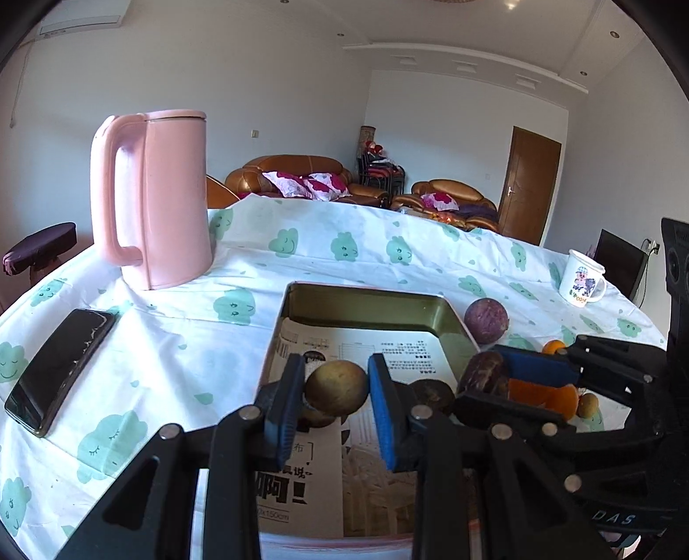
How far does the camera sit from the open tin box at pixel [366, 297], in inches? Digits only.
9.7
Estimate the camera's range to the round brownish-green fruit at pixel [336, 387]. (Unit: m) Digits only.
0.104
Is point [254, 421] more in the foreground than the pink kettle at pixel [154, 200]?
Yes
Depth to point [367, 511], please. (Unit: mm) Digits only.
104
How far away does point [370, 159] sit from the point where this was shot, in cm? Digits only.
409.1
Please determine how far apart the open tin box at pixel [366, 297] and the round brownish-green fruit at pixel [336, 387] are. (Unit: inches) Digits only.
5.8
